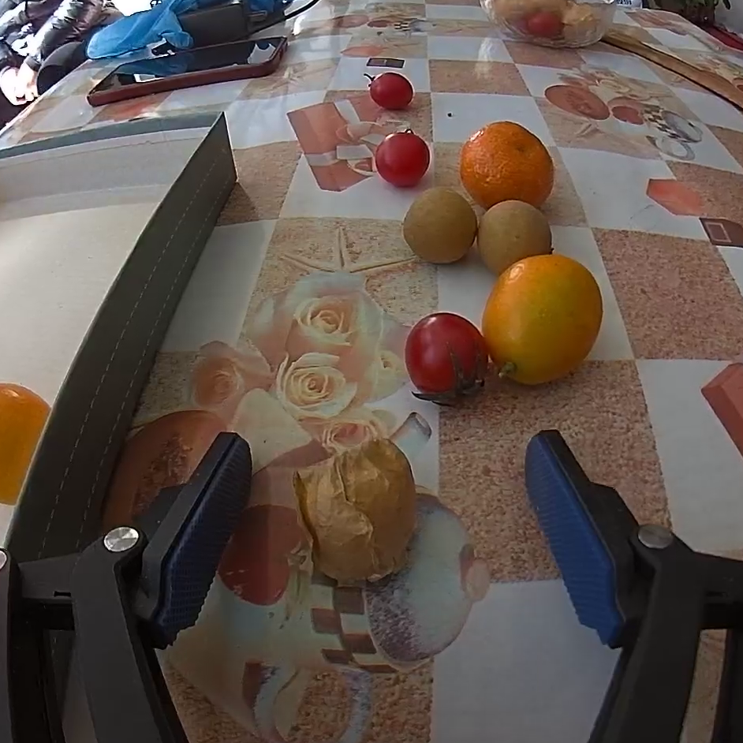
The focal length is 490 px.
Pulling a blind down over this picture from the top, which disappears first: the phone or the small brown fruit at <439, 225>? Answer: the phone
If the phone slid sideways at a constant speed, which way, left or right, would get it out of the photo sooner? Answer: left
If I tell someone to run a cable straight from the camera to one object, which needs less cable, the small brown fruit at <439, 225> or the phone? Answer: the small brown fruit
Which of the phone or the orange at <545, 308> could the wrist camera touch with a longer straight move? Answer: the phone
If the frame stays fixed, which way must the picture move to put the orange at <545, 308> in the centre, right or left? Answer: left
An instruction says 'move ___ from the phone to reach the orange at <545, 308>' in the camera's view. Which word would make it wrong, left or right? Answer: left
